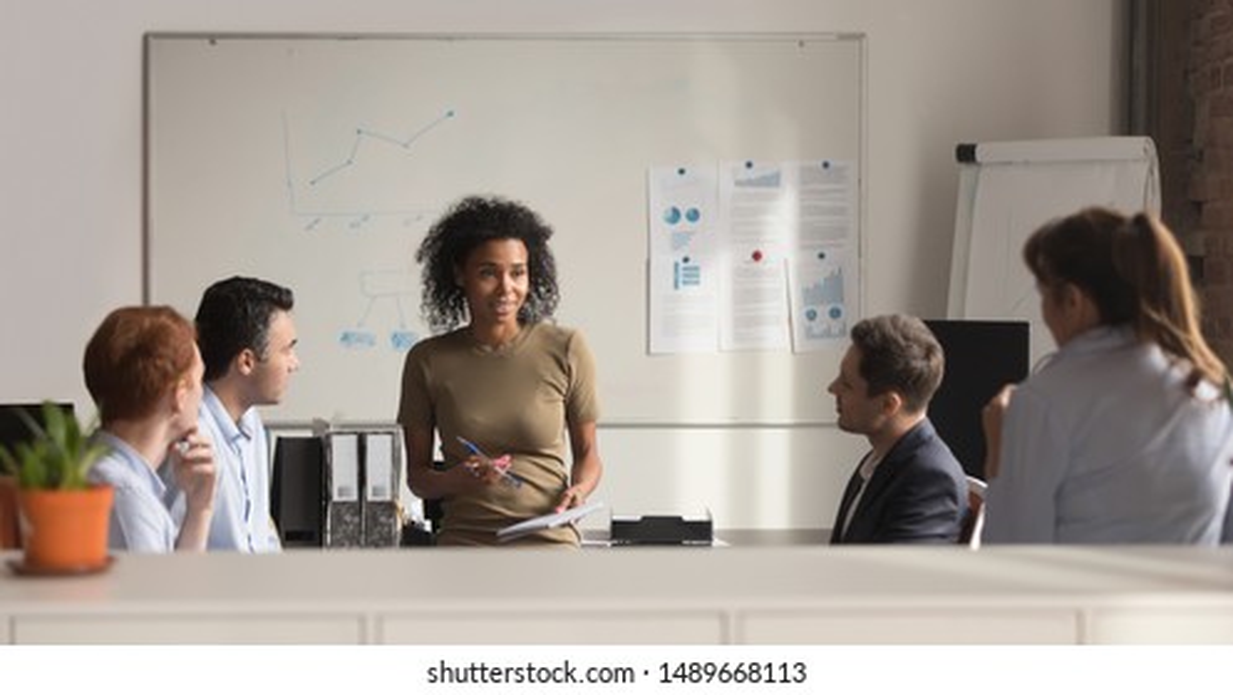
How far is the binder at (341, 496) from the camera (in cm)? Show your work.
Opposite edges: (344, 433), (343, 547)
Physical span ≈ 25.5 cm
Apparent span = √((344 - 343)² + (547 - 433)²) = 114 px
Focal length ≈ 1820 px
Distance from the camera = focal length × physical span / apparent span = 1820 × 25.5 / 114 = 407.1 cm
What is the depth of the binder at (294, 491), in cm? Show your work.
Opposite edges: (297, 437), (297, 547)
Physical span ≈ 24.7 cm
Apparent span = 547 - 437 = 110 px
Distance from the camera = focal length × physical span / apparent span = 1820 × 24.7 / 110 = 408.7 cm
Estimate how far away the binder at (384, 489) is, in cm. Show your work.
Opposite edges: (381, 432), (381, 547)
Physical span ≈ 25.9 cm
Apparent span = 547 - 432 = 115 px
Distance from the camera = focal length × physical span / apparent span = 1820 × 25.9 / 115 = 409.9 cm
